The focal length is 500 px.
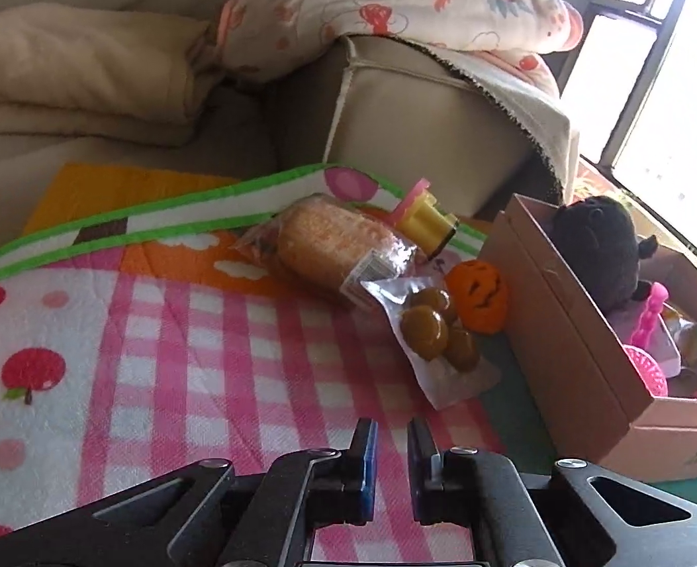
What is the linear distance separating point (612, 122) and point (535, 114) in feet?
8.731

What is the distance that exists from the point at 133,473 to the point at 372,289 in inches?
5.77

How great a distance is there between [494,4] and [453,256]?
286 mm

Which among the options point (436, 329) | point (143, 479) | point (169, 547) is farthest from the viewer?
point (436, 329)

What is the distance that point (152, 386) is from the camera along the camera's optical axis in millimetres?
196

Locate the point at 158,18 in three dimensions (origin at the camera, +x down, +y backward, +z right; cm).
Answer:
(-41.7, -65.9, -30.6)

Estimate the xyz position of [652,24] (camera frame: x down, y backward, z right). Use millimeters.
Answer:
(-1491, -2108, 1663)

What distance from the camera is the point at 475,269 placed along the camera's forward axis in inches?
12.14

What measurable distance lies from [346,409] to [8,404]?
0.152 m

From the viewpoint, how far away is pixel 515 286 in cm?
30.4

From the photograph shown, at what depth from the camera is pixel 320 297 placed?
11.36 inches

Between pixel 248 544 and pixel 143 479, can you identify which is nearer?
pixel 248 544

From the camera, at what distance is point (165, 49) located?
0.507 meters

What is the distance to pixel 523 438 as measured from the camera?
0.237 meters

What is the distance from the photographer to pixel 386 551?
0.169 m

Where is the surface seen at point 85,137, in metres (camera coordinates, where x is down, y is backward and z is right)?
(-0.176, -0.515, -0.318)

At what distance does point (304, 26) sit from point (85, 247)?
0.294 m

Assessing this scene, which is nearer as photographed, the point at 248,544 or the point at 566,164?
the point at 248,544

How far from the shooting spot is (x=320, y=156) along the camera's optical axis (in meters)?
0.417

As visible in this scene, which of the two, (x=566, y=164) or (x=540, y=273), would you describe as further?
(x=566, y=164)

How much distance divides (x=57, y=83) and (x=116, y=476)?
0.484 m

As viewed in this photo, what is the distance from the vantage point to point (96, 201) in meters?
0.315

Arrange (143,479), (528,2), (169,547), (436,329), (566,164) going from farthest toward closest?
(528,2)
(566,164)
(436,329)
(143,479)
(169,547)
